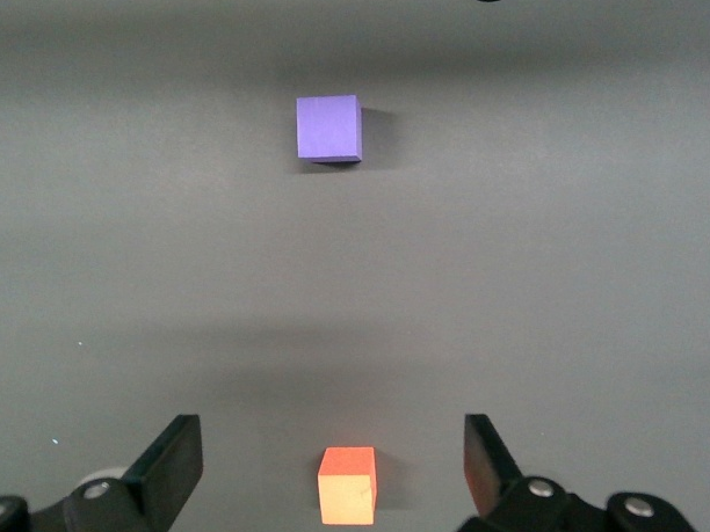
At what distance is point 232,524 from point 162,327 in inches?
11.31

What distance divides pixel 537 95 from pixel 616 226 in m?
0.17

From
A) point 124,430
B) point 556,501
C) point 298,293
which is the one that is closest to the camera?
point 556,501

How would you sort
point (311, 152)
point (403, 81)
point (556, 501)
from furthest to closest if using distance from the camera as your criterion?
point (403, 81), point (311, 152), point (556, 501)

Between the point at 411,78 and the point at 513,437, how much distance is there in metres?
0.44

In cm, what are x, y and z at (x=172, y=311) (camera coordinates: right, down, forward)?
(-23.2, 5.8, 56.8)

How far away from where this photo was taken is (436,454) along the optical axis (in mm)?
553

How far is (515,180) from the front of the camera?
1.635 ft

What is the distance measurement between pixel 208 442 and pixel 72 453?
20.4 centimetres

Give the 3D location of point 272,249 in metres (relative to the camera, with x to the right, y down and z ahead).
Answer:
(-0.100, -0.019, 0.542)

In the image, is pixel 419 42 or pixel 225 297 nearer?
pixel 419 42

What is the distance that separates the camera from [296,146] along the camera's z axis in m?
0.52

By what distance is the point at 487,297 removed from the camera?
1.704 ft

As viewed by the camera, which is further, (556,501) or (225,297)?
(225,297)

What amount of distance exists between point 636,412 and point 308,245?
431mm

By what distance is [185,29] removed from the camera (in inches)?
20.39

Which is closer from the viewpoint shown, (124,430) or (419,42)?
(419,42)

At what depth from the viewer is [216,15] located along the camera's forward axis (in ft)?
1.68

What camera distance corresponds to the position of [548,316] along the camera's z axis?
0.51 m

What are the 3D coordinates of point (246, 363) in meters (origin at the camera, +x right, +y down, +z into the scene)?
(-0.137, 0.124, 0.566)

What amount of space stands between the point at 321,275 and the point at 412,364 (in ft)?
0.50

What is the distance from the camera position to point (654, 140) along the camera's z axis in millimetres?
477

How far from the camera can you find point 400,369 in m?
0.54
